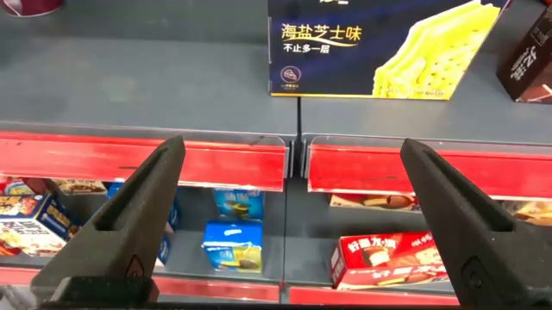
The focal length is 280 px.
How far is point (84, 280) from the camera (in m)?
0.061
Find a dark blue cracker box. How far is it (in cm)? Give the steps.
Location: (371, 47)
Edges: (268, 49), (478, 49)
Size in the image = 478 − 268 = 210 px
Actual size ≈ 16.4 cm
Distance from the camera = focal length × actual size / size in the image = 280 × 16.4 / 210 = 21.9 cm
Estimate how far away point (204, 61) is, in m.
0.295
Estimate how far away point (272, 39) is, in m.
0.219
